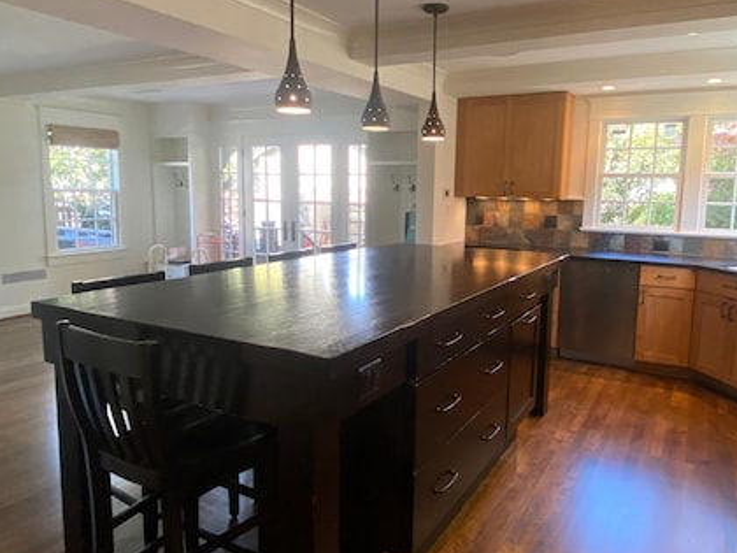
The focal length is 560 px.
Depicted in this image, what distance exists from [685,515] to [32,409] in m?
3.73

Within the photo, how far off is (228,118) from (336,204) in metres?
1.91

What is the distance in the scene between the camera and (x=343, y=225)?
647 cm

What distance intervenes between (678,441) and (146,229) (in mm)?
6562

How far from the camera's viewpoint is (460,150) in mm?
5008

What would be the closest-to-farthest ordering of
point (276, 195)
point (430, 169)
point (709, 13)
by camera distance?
point (709, 13)
point (430, 169)
point (276, 195)

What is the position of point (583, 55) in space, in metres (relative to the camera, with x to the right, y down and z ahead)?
(1.54, -1.58, 3.86)

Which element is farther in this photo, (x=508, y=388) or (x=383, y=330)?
(x=508, y=388)

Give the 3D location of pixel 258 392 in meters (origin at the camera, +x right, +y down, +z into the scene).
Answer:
(-0.28, 0.30, 1.50)

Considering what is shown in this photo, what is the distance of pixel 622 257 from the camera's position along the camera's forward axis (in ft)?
14.4

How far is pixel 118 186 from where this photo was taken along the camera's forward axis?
7.11m

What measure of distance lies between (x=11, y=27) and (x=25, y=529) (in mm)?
3106

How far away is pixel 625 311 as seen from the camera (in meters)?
4.29

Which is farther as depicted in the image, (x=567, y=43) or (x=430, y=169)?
(x=430, y=169)

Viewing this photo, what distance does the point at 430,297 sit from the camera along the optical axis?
2095mm

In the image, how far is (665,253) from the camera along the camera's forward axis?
453cm

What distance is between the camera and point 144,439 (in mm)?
1515

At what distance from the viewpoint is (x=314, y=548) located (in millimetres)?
1483

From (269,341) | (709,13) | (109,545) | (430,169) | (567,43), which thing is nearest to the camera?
(269,341)

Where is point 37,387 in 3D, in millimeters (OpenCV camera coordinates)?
(-2299, 768, 4111)

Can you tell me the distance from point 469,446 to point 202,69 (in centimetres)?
343

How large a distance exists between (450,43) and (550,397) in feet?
8.00
